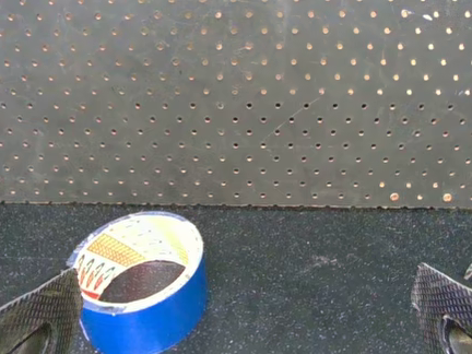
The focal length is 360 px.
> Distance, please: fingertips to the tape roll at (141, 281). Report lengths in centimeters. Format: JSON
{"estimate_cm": 21.4}
